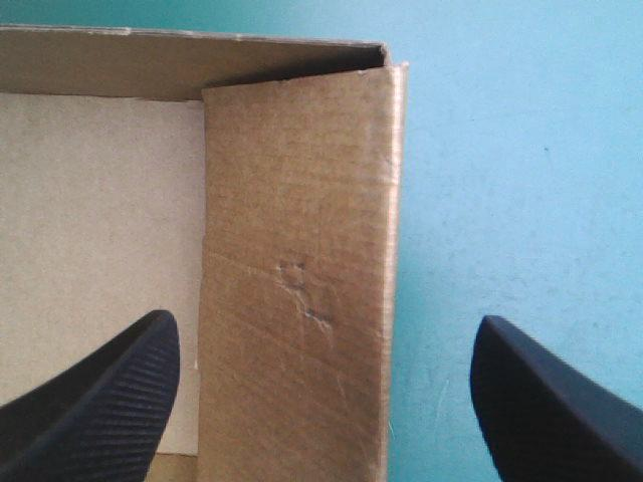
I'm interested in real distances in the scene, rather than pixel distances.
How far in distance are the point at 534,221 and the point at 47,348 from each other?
0.252 m

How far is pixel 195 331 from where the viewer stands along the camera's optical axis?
0.825 ft

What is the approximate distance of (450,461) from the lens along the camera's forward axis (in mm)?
250

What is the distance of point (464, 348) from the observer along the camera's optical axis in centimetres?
25.1

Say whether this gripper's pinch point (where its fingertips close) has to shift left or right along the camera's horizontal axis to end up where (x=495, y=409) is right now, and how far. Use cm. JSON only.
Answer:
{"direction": "right", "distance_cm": 3.6}

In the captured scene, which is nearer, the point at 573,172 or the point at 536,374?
the point at 536,374

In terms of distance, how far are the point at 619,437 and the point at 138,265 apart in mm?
223

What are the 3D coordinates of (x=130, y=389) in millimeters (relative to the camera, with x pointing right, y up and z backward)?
(-36, -32, -94)

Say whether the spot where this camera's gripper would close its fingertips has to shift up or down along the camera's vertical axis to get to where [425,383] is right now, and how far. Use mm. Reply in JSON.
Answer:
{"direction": "down", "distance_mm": 52}

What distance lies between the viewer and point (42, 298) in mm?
251

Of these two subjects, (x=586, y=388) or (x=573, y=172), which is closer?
(x=586, y=388)

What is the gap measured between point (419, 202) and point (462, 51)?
0.080 m

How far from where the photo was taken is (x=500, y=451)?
0.105 meters

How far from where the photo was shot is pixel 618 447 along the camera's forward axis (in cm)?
6.8

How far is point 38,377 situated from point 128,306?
0.188 feet

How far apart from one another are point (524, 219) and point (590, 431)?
19.0 centimetres

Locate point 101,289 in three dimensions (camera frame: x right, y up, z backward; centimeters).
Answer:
(-10.9, -3.6, -25.0)

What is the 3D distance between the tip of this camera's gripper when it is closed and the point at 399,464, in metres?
0.164

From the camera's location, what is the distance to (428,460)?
251 millimetres

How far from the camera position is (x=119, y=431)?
0.298 feet

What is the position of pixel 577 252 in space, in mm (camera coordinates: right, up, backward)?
(127, -17, -248)

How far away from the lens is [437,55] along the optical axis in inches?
10.06

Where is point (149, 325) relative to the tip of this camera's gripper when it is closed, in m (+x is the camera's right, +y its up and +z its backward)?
(-0.038, 0.009, 0.015)

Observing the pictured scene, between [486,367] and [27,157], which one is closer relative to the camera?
[486,367]
